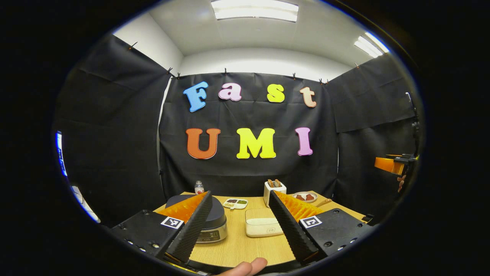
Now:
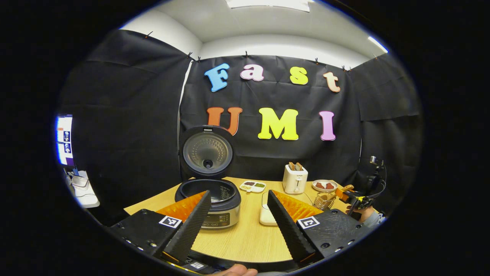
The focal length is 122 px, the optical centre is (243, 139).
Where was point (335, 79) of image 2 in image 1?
[311, 93]
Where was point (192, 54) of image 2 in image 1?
[172, 70]
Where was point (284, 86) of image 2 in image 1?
[261, 105]
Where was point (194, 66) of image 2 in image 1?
[173, 84]
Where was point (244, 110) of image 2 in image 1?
[222, 131]
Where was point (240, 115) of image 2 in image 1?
[218, 136]
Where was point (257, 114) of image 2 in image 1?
[235, 134]
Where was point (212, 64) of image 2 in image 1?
[191, 82]
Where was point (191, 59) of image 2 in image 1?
[171, 76]
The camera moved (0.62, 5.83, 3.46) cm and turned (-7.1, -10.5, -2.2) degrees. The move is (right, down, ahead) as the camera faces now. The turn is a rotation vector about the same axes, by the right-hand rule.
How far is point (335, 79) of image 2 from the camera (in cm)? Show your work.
In image 1: (311, 93)
Lens distortion: too large to triangulate
Depth by eye ~ 80.6 cm
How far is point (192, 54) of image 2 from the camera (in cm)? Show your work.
In image 1: (172, 70)
Lens distortion: too large to triangulate
Depth by eye ~ 103.4 cm
